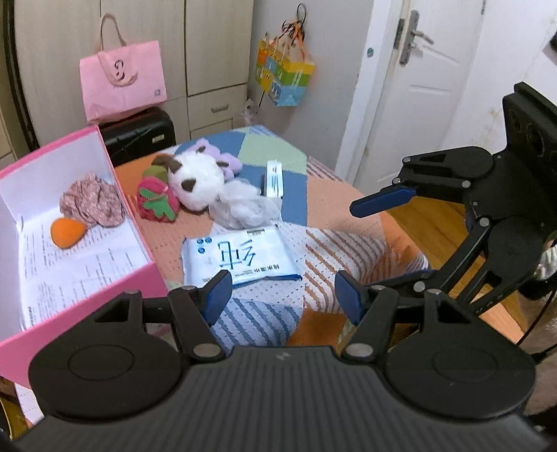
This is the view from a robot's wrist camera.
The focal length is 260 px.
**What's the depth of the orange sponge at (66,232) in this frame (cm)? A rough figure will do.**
About 26 centimetres.

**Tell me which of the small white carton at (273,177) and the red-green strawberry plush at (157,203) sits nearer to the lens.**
Closer: the red-green strawberry plush

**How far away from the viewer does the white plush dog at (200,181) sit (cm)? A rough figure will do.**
Depth: 32 centimetres.

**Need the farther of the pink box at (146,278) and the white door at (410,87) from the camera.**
The white door lies farther out.

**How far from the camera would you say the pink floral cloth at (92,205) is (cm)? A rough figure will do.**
Its depth is about 29 centimetres.

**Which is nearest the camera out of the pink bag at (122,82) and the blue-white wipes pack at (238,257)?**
The nearer one is the blue-white wipes pack.

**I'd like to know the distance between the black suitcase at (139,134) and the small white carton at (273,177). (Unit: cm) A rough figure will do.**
The distance is about 70 centimetres.

